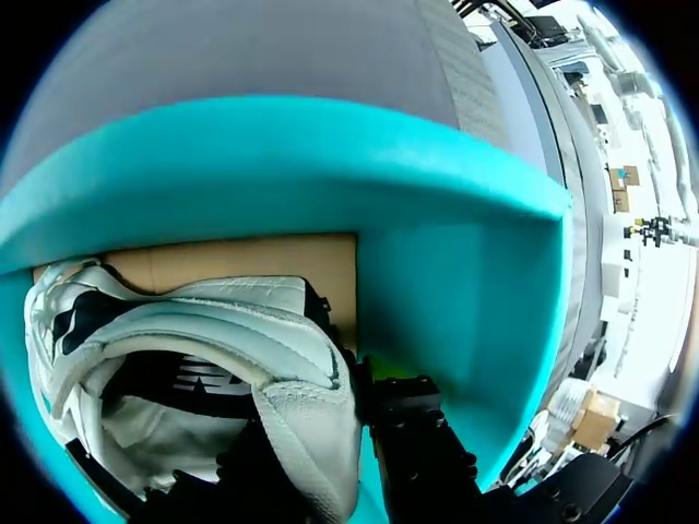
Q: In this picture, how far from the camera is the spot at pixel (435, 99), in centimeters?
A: About 17.9 centimeters from the camera.
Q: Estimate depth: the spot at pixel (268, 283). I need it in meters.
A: Roughly 0.112 meters from the viewpoint.
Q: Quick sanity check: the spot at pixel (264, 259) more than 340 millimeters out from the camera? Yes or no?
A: No.
